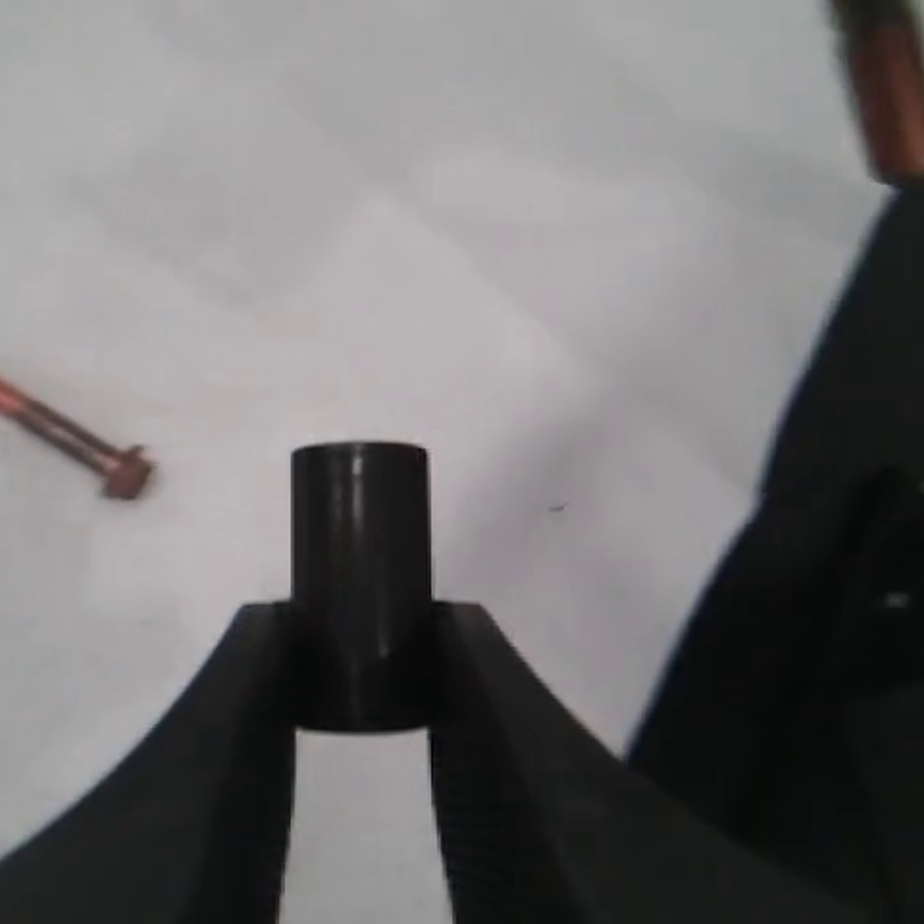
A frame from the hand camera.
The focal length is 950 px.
The physical width of the short black sleeve comes out to 17 mm.
Based on the photo, the length of the short black sleeve is estimated at 33 mm.
